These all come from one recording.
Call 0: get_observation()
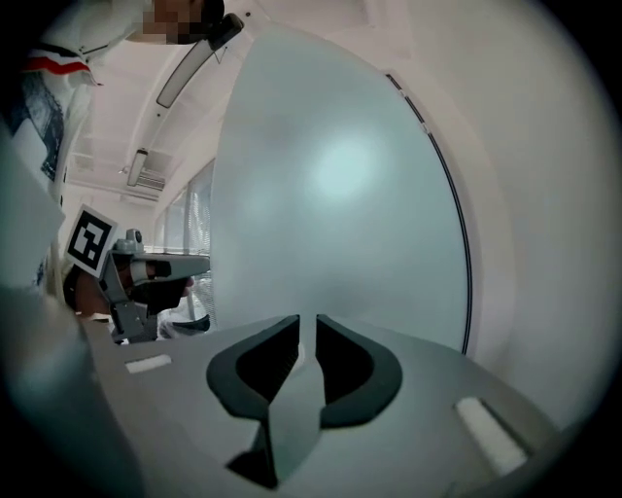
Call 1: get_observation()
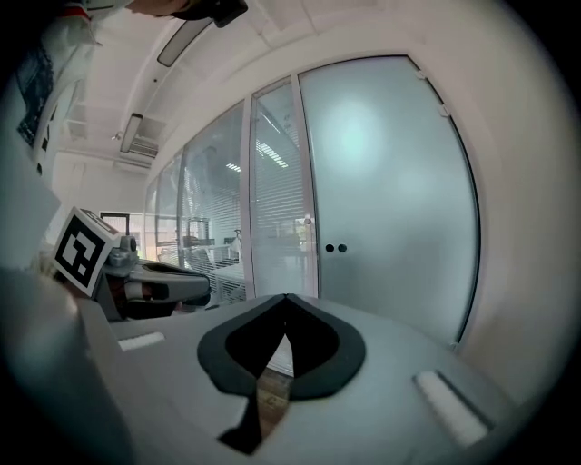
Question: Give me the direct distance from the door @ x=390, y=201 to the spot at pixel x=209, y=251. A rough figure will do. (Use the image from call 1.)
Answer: ~4 ft

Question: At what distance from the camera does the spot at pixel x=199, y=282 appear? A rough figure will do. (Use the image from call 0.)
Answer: ~4 ft

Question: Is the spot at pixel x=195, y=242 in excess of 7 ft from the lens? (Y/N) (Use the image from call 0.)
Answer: N

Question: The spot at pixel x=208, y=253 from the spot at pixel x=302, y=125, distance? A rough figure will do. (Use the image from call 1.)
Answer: ~4 ft

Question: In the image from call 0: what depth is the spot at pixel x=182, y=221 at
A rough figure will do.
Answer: ~5 ft

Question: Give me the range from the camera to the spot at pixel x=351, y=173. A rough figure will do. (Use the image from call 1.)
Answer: ~2 ft

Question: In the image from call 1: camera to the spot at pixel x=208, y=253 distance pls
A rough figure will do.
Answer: ~3 ft

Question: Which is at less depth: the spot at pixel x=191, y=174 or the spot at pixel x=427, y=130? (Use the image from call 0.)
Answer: The spot at pixel x=427, y=130

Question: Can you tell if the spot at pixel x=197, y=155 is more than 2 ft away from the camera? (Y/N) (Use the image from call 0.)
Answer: Y

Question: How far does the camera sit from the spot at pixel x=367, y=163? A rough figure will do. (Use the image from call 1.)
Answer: ~2 ft

